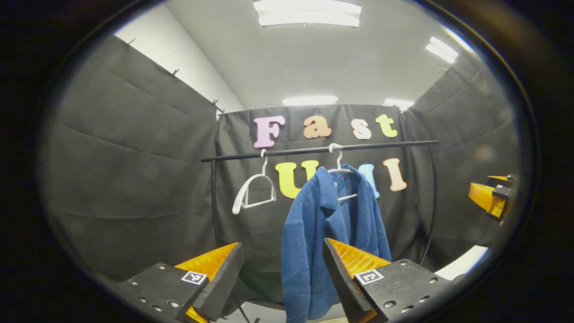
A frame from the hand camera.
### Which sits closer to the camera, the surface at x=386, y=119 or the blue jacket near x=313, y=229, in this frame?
The blue jacket near x=313, y=229, it seems.

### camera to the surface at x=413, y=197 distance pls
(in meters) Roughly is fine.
Roughly 0.95 m.

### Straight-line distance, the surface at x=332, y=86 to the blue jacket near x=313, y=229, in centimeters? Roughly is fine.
Estimated: 259 cm.

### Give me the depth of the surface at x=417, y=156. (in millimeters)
Approximately 972 mm.

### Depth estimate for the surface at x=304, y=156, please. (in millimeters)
Around 1223 mm.

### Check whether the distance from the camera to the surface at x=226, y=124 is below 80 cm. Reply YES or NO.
NO

